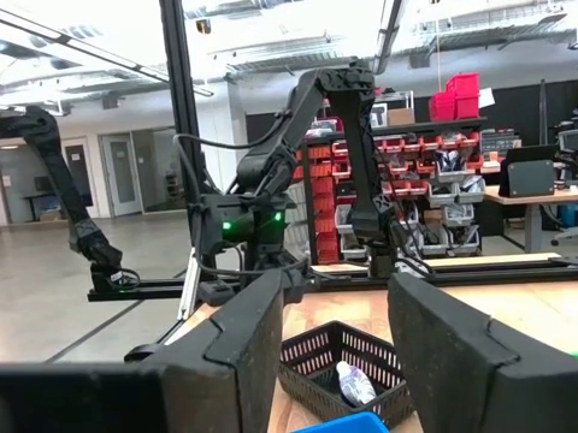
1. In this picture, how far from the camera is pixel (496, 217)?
about 346cm
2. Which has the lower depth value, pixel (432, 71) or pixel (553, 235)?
pixel (553, 235)
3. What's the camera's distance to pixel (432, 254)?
about 223cm
